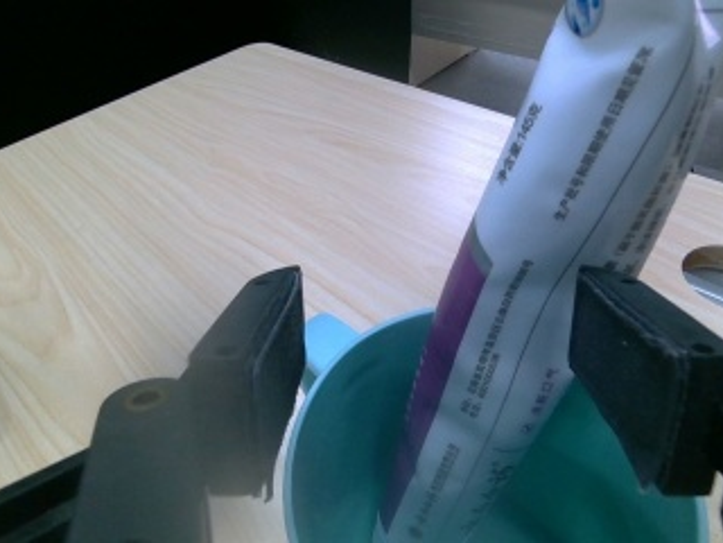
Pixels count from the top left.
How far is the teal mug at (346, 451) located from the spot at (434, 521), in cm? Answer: 3.1
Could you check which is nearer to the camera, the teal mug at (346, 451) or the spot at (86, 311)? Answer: teal mug at (346, 451)
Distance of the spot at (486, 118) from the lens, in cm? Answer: 40.5
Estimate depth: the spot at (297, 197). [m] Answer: 0.362
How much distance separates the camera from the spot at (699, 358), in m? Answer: 0.061
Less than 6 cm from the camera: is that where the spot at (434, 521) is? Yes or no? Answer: no
